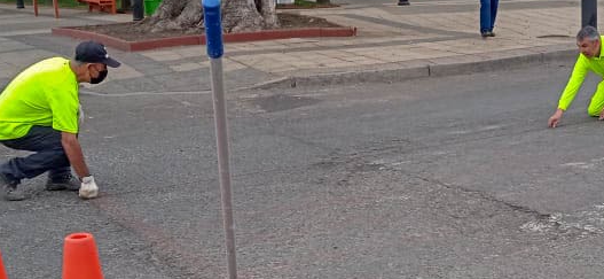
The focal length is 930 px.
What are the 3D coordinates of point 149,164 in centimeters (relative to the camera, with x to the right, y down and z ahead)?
(-116, 20, 734)

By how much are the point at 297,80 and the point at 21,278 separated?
22.6 ft

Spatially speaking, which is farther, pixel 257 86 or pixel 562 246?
pixel 257 86

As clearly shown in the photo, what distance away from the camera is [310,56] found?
13.2 metres

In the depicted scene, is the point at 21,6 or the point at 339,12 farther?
the point at 21,6

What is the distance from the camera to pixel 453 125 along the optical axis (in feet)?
27.2

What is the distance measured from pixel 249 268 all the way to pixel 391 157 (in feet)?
8.44

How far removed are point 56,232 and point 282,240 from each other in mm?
1361

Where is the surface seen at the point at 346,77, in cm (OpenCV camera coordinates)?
(55, -76, 1151)

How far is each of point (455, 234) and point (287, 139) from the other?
3.17 m

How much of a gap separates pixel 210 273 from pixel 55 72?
2.09 metres

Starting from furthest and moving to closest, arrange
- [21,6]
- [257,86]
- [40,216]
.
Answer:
[21,6] → [257,86] → [40,216]

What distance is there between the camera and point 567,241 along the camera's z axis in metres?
4.90

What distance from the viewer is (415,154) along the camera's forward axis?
718cm

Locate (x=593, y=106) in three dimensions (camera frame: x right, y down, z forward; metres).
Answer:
(2.62, -0.31, 8.25)

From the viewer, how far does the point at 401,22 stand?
60.5 feet

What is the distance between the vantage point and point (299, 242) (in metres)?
5.15

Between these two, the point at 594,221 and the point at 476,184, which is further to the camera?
the point at 476,184

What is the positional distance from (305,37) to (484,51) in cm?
331

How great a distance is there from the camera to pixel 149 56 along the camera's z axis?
13773 mm

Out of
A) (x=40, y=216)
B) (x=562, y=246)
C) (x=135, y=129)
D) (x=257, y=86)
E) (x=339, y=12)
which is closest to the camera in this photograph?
(x=562, y=246)

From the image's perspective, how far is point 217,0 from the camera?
2.64 meters

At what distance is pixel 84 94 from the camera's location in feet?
37.3
